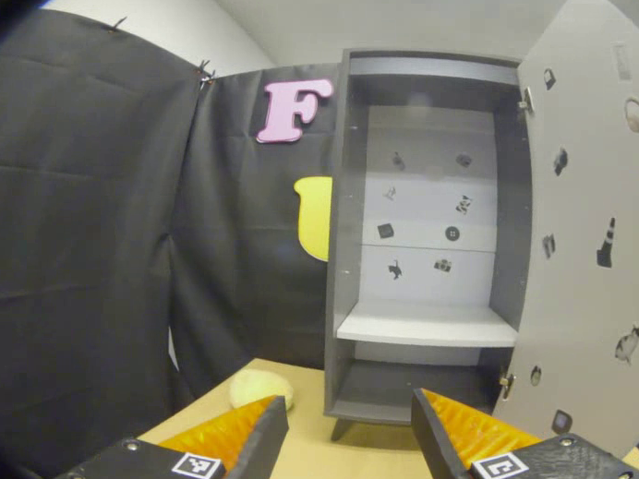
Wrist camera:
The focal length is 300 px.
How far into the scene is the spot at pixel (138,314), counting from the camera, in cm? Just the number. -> 90.6
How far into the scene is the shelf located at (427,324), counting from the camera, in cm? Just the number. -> 56.4
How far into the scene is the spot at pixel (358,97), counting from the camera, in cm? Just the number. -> 60.5
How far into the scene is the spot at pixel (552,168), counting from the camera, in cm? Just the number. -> 33.6
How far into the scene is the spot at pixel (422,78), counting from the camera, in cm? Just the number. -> 49.5
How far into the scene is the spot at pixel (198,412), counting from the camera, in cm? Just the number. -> 63.8
